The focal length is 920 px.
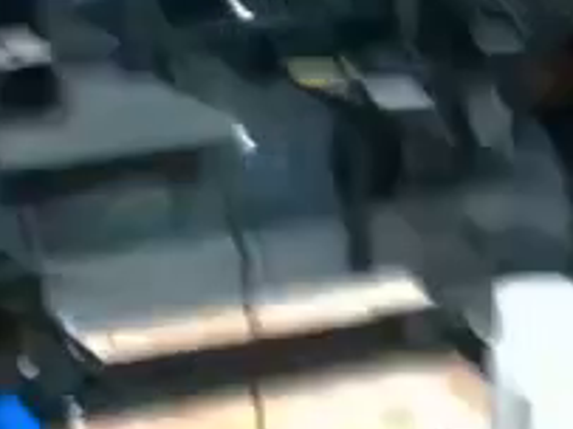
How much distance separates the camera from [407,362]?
2.486 feet

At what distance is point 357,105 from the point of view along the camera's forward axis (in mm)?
2590

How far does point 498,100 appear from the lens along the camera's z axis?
2.459m

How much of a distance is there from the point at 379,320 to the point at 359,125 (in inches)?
73.60

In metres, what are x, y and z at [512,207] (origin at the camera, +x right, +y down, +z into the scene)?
(0.778, -0.011, 3.568)

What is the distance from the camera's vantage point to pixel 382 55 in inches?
109.55

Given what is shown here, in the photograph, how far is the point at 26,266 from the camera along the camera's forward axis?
639 mm

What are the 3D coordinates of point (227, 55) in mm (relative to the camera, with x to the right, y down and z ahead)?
(-248, -612, 3673)

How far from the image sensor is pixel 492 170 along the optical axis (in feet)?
11.824

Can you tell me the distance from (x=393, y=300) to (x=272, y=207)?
9.620ft

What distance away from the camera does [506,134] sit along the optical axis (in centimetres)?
357.4

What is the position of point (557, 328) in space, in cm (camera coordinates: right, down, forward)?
(13.0, 5.8, 48.9)

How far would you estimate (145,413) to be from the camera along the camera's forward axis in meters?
0.692

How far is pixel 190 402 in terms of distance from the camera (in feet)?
2.326

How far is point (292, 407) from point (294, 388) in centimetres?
3.2

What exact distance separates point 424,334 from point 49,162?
19.27 inches
